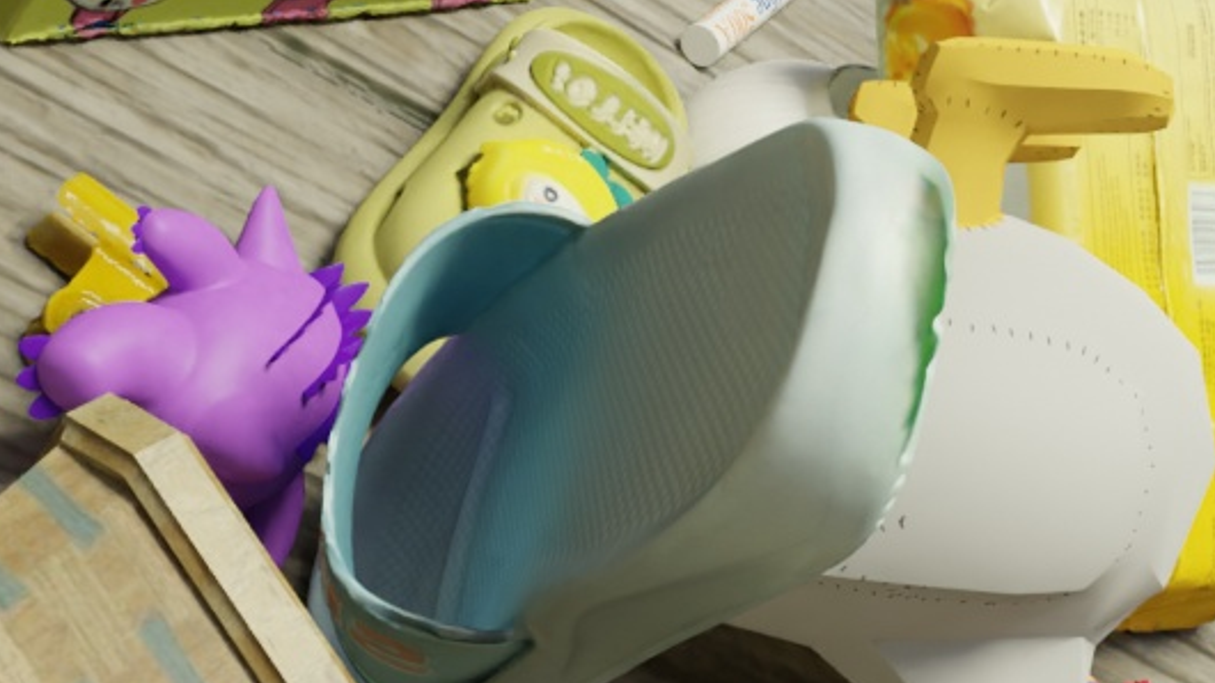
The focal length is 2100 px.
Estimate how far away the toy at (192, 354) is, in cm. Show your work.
Edge pixels: (18, 344), (301, 514)
Physical size ≈ 8.0 cm
Size in pixels = √((301 - 18)² + (514 - 344)²) = 330 px
Distance = focal length · physical size / size in pixels = 2100 · 8.0 / 330 = 50.9 cm
